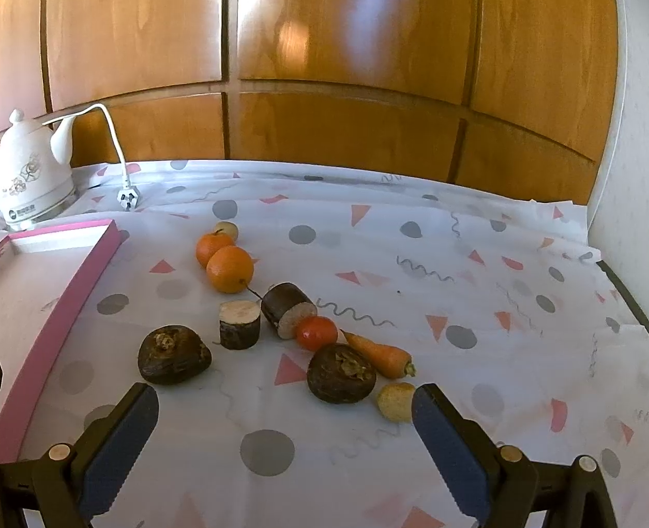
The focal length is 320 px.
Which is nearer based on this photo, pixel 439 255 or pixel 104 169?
pixel 439 255

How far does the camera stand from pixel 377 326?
0.258 meters

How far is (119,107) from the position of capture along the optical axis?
42.2 centimetres

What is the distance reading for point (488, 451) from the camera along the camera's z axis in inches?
2.56

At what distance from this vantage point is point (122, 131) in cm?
44.7

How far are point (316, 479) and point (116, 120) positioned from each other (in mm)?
594

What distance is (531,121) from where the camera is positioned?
0.454m

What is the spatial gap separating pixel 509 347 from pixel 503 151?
40.2 centimetres

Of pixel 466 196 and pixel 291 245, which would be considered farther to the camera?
pixel 466 196

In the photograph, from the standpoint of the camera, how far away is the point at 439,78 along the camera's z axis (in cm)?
42.9

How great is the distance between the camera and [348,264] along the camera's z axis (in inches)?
12.88

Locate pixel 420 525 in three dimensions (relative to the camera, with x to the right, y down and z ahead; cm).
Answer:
(5.9, 13.9, 12.4)

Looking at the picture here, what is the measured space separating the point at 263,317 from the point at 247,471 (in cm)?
12.6

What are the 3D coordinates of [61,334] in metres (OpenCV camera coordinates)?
(-0.202, 0.051, 0.180)

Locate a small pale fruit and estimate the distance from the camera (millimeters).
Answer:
(395, 401), 179 millimeters

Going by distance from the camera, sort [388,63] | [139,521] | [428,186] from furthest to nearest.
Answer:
[428,186] → [388,63] → [139,521]

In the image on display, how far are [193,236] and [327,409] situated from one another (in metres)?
0.240

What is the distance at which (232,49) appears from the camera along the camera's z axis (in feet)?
1.310

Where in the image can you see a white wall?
(648, 220)

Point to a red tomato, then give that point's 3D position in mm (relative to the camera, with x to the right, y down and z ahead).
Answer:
(315, 333), at (-6, 48, 217)

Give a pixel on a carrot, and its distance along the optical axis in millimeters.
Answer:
(377, 355), 216 millimeters
